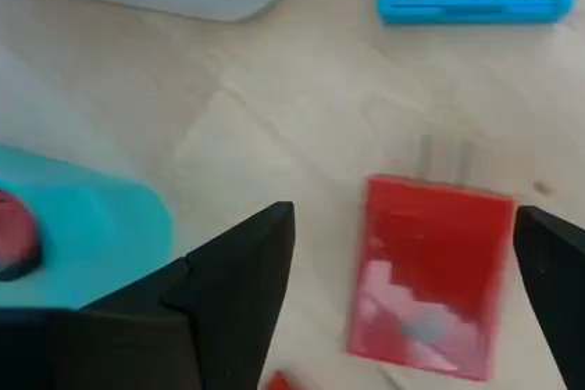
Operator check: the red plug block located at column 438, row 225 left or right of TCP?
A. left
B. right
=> B.
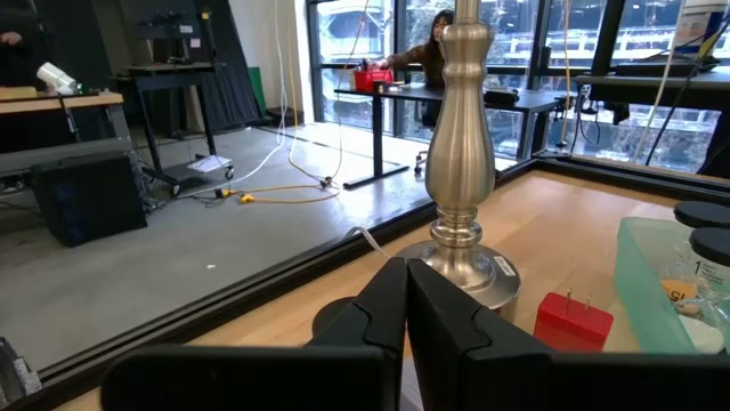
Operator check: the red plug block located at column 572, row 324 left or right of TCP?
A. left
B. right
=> B.
